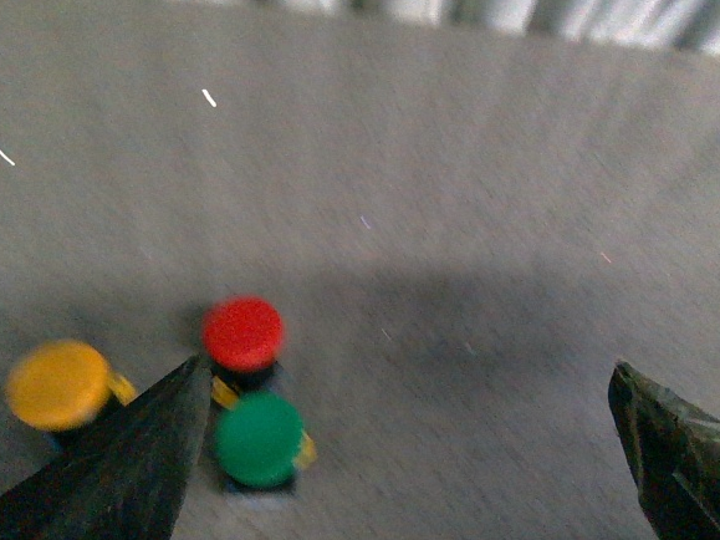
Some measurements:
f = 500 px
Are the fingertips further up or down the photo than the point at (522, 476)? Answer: up
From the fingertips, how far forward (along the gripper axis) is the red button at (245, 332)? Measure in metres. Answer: about 0.119 m
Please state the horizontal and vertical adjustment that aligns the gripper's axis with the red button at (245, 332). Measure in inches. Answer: left: 2.6 in, down: 3.1 in
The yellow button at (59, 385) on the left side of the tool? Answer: yes
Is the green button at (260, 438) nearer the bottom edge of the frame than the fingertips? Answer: yes
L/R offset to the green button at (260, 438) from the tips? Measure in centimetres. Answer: left: 5.3 cm
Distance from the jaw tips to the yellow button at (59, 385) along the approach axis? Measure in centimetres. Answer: about 7.7 cm
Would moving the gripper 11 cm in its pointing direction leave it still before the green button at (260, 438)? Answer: no
